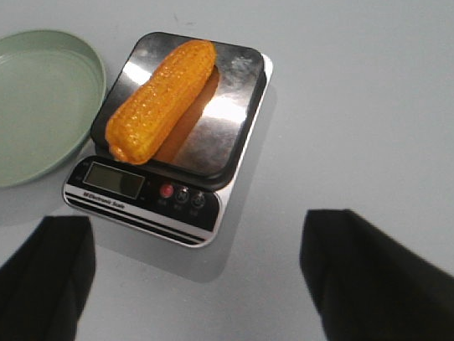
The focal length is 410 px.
- What's your best estimate of how long the corn at (139, 126) is, in cm?
- 13.2 centimeters
- checking depth order, the scale at (172, 198) or the plate at (15, 111) nearer the camera?
- The scale
- Is the corn at (139, 126) small enough across to fit a 2 centimeters opening? (Y/N)
- N
- The plate at (15, 111) from the corn at (139, 126), distance, in cm?
- 19.0 centimeters
- Estimate how far from the lens the corn at (139, 126) is. Use cm.
- 32.6 centimeters
